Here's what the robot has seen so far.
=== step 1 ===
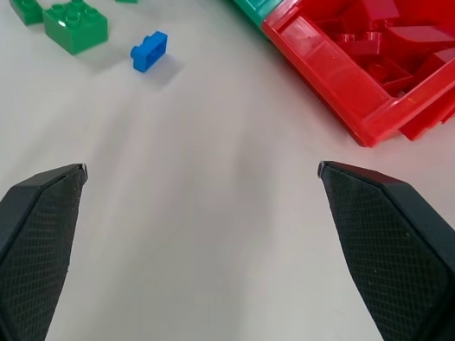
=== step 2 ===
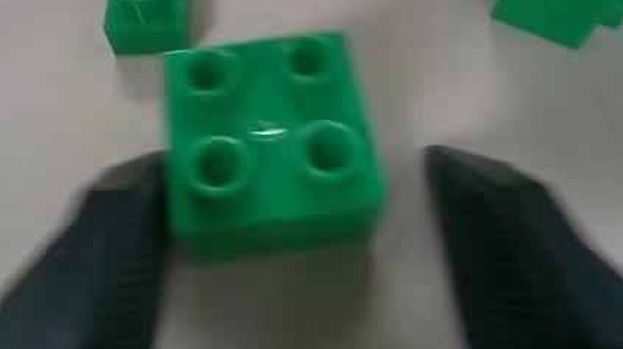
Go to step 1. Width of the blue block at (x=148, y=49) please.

Something like 0.016 m.

